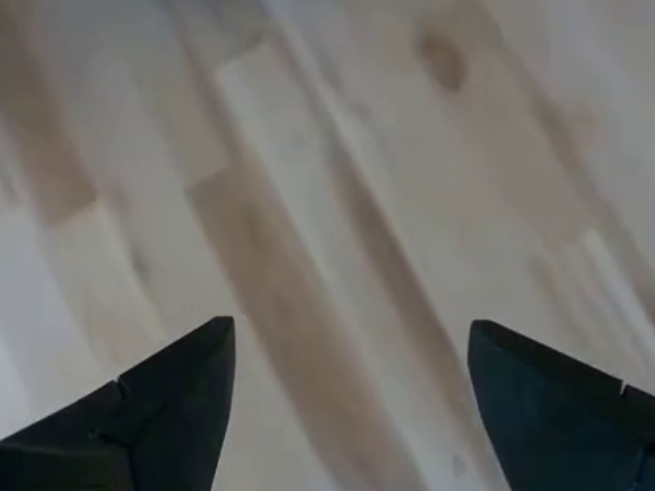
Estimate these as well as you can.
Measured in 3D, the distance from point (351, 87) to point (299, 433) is 19 cm.
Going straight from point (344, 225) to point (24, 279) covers 19 cm.
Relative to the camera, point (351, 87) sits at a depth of 27 cm.
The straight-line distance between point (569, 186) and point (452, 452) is 15 cm.
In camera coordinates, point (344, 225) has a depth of 27 cm.
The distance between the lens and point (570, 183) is 26 cm.
